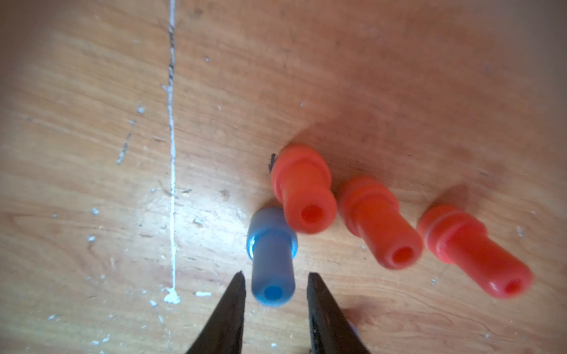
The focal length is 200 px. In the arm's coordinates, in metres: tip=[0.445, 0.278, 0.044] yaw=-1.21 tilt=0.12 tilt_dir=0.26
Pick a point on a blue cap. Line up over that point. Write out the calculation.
Blue cap: pixel (272, 239)
Spot straight below the gripper: (278, 249)
Error right in the image ~ -0.002 m
Error up in the image ~ 0.022 m
Image right, in the arm's axes = (cos(yaw), sin(yaw)) = (cos(-1.21), sin(-1.21)) = (0.353, -0.936)
Image up, in the arm's axes = (-sin(yaw), cos(yaw)) = (0.936, 0.353)
Move = error right * image right + error up * image up = -0.002 * (0.353, -0.936) + 0.022 * (0.936, 0.353) = (0.020, 0.010) m
Target = tip + move = (0.445, 0.278) + (0.020, 0.010) = (0.465, 0.288) m
Length of the move = sqrt(0.020**2 + 0.010**2) = 0.022 m
Lined up before moving (within 0.02 m)? 0.022 >= 0.02, so no
